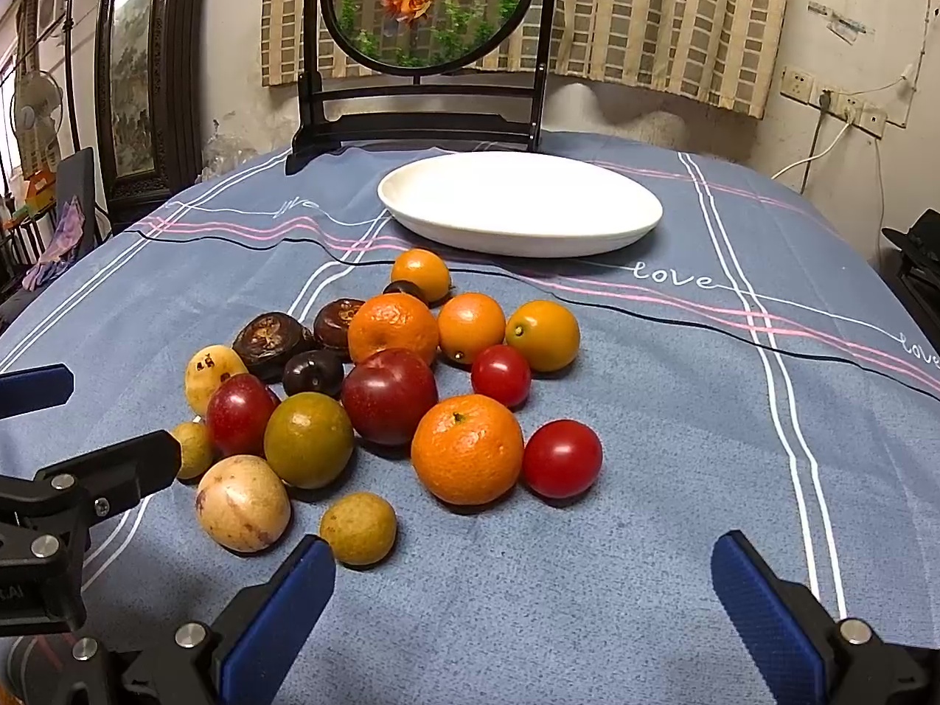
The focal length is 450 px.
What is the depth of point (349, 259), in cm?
32.3
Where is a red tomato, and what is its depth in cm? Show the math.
Position in the image: (561, 456)
Edges: (562, 419), (562, 498)
Span in pixels = 498 − 419 = 79 px
Actual span ≈ 3.1 cm
Depth = focal length × actual span / span in pixels = 450 × 3.1 / 79 = 17.7 cm
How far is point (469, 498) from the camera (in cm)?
16.6
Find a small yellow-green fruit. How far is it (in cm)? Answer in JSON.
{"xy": [356, 526], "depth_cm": 14.3}
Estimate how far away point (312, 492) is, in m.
0.174
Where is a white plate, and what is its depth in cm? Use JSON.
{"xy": [503, 203], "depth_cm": 40.5}
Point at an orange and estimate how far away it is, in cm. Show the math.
Position in the image: (467, 443)
Edges: (411, 449), (523, 449)
Span in pixels = 523 − 411 = 112 px
Actual span ≈ 4.3 cm
Depth = focal length × actual span / span in pixels = 450 × 4.3 / 112 = 17.3 cm
